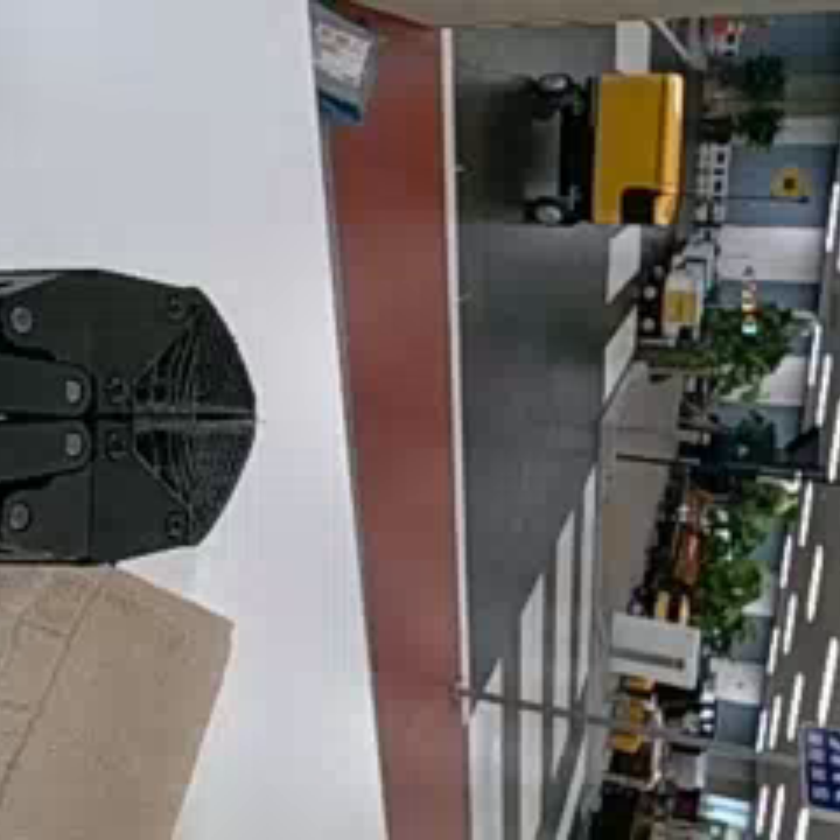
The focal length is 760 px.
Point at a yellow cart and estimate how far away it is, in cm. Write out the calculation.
Position in the image: (638, 148)
Endpoints: (605, 78), (605, 222)
Size in pixels = 222 − 78 = 144 px
Physical size ≈ 69.5 cm
Distance = focal length × physical size ÷ size in pixels = 760 × 69.5 ÷ 144 = 366.8 cm
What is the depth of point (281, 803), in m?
0.571
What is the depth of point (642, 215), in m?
3.861
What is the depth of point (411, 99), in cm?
260.4
